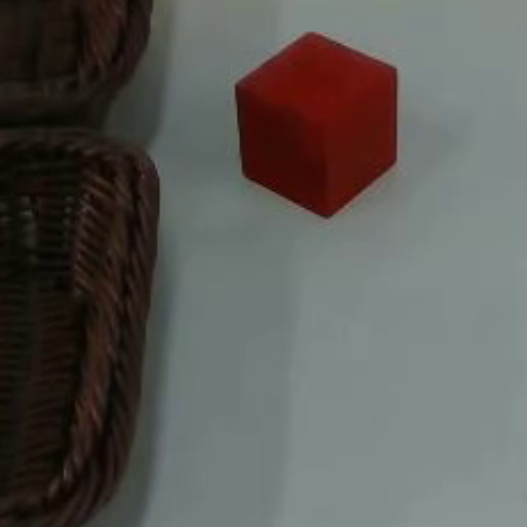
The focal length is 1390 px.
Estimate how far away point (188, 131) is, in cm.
63.7
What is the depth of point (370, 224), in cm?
59.1
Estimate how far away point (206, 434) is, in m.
0.516
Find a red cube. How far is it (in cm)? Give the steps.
Position in the image: (318, 124)
Opposite edges: (317, 33), (317, 213)
Size in the image = 213 − 33 = 180 px
Physical size ≈ 7.6 cm
Depth = focal length × physical size / size in the image = 1390 × 7.6 / 180 = 58.7 cm
